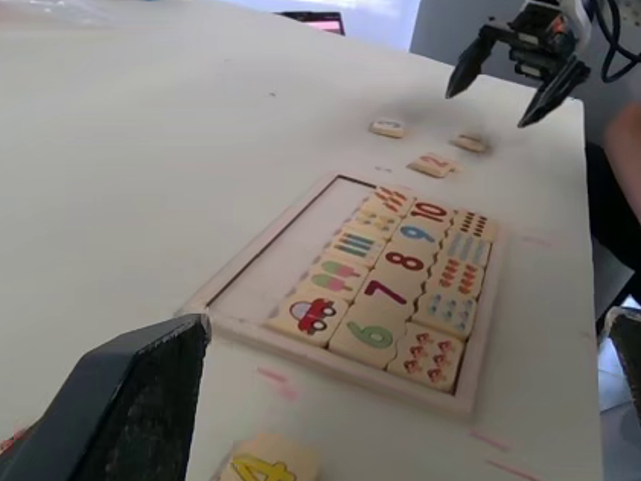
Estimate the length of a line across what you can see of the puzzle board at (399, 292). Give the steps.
Real span: about 12.8 cm
Edge pixels: (250, 244), (489, 322)
Span in the image = sqrt((489 - 250)^2 + (322 - 244)^2) = 251 px
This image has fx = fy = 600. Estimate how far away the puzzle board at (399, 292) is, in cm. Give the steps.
Depth = focal length * real span / span in the image = 600 * 12.8 / 251 = 30.6 cm
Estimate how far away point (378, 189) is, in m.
0.402
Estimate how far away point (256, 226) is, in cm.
33.3
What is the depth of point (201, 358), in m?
0.101
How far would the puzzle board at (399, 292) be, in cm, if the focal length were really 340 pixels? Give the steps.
Depth = focal length * real span / span in the image = 340 * 12.8 / 251 = 17.3 cm
